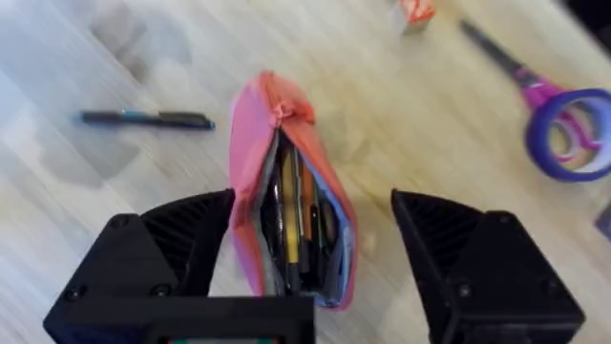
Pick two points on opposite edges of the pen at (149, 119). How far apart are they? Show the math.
True size ≈ 14.6 cm
Edges: (73, 117), (213, 122)
Size in the image = √((213 - 73)² + (122 - 117)²) = 140 px
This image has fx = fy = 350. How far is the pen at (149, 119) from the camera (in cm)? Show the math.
Distance from the camera = focal length · true size / size in the image = 350 · 14.6 / 140 = 36.5 cm
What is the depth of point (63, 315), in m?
0.103
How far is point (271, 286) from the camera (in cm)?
30.0
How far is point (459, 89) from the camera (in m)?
0.389
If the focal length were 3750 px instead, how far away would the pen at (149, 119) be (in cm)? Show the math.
Distance from the camera = focal length · true size / size in the image = 3750 · 14.6 / 140 = 391.1 cm
